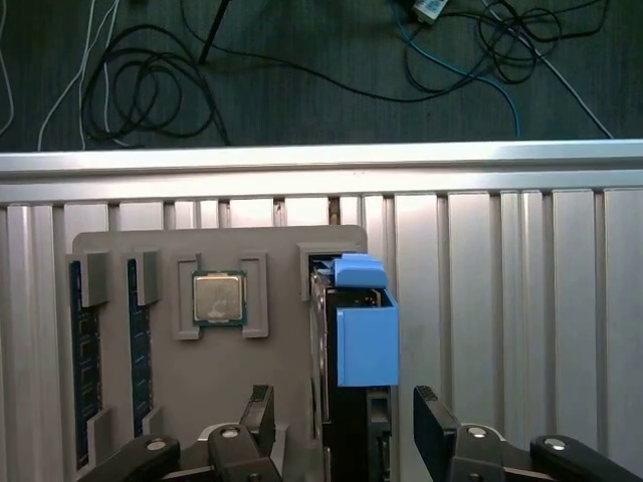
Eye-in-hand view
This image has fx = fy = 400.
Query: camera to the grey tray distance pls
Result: The depth is 28.1 centimetres.
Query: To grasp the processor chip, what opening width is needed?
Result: Roughly 3.5 centimetres.
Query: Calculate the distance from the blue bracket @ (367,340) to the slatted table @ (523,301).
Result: Best guess: 21.5 centimetres.
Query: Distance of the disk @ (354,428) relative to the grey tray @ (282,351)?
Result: Close to 15.2 centimetres.
